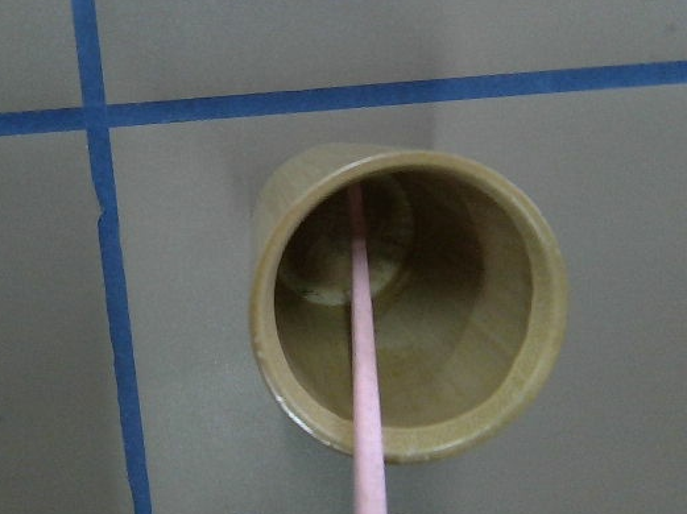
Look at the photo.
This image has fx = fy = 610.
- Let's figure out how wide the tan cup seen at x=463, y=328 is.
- My estimate is 85 mm.
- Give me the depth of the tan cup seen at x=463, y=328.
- Roughly 205 mm from the viewpoint.
